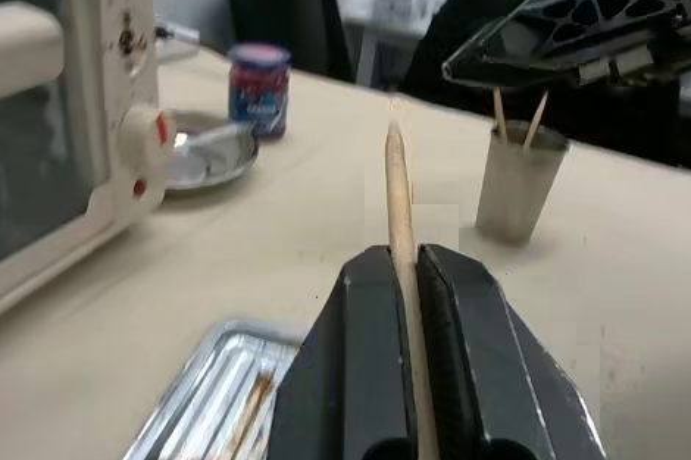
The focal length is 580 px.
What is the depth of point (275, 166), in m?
0.53
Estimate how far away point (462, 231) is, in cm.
47.6
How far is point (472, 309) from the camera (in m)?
0.07
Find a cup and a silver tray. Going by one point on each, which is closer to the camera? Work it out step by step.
Cup: at (519, 175), depth ≈ 44.7 cm
Silver tray: at (206, 434), depth ≈ 26.4 cm
Compare the depths: 26.4 < 44.7
Answer: silver tray
